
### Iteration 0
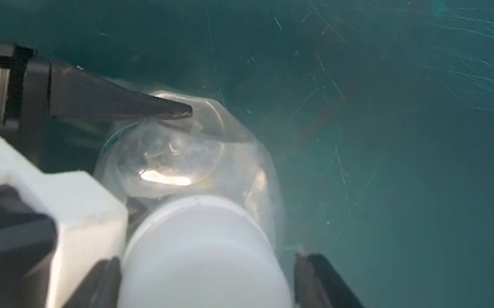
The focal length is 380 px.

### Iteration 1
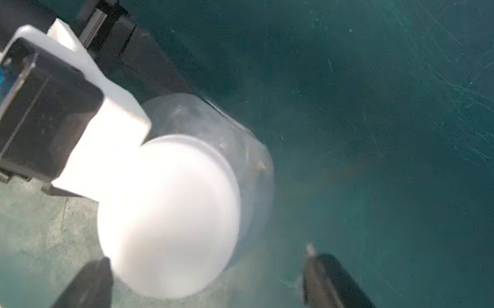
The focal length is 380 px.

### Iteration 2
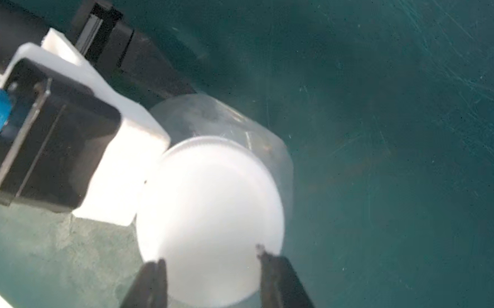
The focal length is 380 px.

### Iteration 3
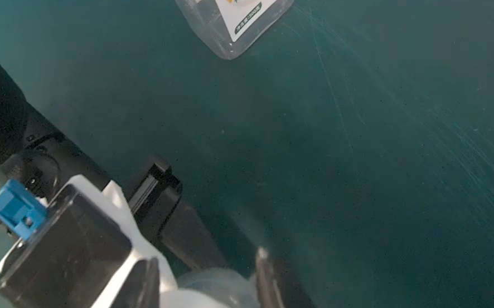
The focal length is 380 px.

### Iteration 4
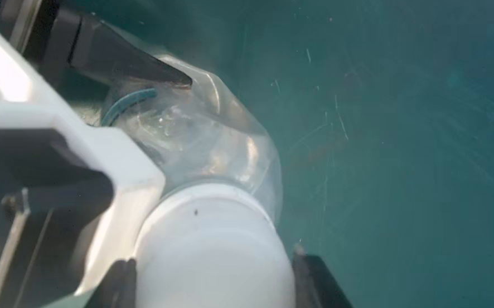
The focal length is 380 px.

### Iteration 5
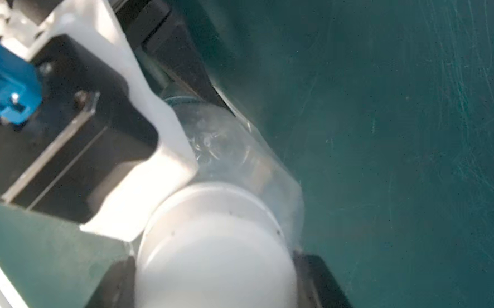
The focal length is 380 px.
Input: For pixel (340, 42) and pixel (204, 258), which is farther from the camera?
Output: Pixel (340, 42)
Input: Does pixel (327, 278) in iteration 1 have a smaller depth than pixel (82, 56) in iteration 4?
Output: Yes
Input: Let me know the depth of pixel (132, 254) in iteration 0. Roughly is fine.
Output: ~10 centimeters
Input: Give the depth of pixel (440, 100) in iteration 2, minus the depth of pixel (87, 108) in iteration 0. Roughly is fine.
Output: 12 centimeters
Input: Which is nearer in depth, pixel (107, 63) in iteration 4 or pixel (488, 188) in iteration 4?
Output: Pixel (107, 63) in iteration 4
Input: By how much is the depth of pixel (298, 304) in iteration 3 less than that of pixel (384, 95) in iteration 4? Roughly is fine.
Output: 21 centimeters
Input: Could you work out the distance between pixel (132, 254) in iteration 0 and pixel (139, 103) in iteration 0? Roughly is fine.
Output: ~9 centimeters
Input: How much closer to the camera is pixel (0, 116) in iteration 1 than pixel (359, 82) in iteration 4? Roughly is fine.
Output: 18 centimeters
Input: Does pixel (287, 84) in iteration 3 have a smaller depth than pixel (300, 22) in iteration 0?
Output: No
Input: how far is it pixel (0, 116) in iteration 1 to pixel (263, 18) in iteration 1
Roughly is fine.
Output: ~20 centimeters
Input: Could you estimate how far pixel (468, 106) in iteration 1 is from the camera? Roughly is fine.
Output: ~28 centimeters
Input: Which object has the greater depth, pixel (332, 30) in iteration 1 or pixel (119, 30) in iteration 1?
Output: Pixel (332, 30) in iteration 1
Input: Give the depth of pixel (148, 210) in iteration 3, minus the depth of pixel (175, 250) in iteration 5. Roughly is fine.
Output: 12 centimeters
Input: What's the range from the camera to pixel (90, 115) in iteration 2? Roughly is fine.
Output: ~13 centimeters
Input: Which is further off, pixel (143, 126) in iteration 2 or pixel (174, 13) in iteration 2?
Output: Pixel (174, 13) in iteration 2
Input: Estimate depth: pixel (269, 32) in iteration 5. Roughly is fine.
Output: ~24 centimeters
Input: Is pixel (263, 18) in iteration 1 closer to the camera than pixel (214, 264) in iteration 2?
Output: No
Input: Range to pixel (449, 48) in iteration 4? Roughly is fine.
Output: ~29 centimeters
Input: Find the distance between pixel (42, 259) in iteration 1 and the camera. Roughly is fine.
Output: ~27 centimeters
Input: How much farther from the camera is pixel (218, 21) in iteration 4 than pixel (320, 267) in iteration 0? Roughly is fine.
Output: 14 centimeters
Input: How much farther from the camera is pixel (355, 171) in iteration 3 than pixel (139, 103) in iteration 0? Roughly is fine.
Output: 10 centimeters
